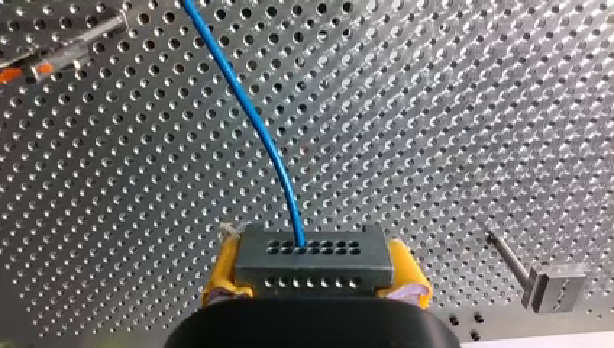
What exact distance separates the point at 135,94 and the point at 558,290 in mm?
386

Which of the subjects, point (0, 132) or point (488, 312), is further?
point (488, 312)

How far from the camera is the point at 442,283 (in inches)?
19.48

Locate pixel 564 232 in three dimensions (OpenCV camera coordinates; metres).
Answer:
(0.273, 0.050, 0.469)

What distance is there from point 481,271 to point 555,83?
0.703 ft

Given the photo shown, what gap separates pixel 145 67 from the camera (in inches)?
14.14

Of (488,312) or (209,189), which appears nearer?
(209,189)

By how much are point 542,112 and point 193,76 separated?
12.35 inches

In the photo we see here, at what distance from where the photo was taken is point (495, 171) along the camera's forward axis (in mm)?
427

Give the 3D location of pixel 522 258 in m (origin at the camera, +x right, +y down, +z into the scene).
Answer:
(0.235, 0.080, 0.483)

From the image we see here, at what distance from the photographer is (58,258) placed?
0.448 m

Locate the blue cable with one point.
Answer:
(257, 121)

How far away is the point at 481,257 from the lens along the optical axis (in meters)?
0.479

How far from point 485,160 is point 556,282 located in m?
0.127

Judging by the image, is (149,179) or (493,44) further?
(149,179)

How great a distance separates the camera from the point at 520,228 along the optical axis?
463 millimetres

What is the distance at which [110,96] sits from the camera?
14.64 inches

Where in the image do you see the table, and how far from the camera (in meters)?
(471, 109), 0.395 meters

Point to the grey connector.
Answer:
(314,257)

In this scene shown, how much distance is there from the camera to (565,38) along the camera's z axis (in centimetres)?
36.7
